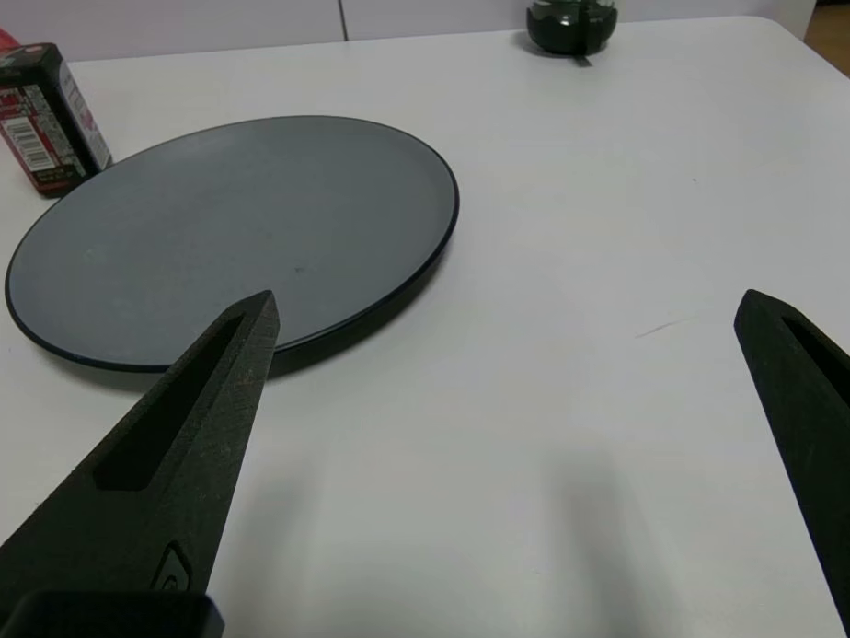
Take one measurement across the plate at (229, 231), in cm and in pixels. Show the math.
True size ≈ 22.6 cm
Edges: (5, 280), (458, 203)
Size in the image = √((458 - 5)² + (280 - 203)²) = 459 px
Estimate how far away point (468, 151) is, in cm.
40.9
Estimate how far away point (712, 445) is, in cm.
23.0
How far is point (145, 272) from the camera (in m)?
0.31
